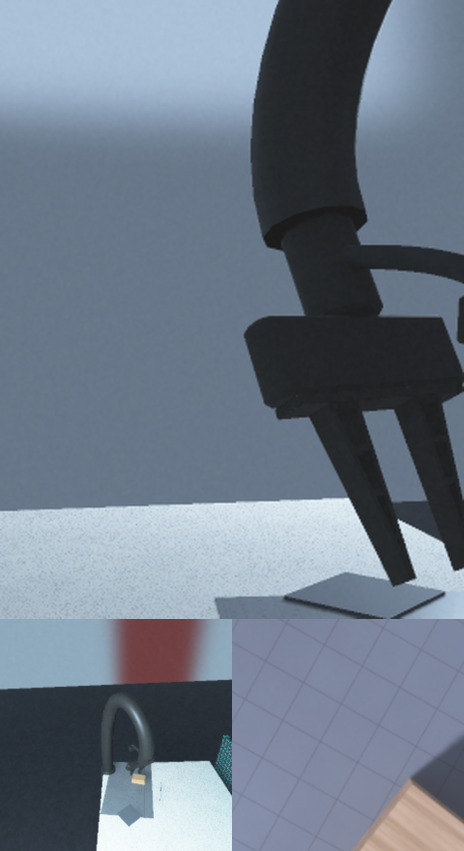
Operator: Range to point (250, 838)? Give it in millimeters. Just the number.
Robot: 194
Operator: How far apart, point to point, are point (250, 838) and point (396, 646)? Give it in millimeters. Just the number.
Robot: 73
Operator: Quick check: how far is point (362, 676) from point (304, 694)? Give it in millimeters. Just the number.
Robot: 18
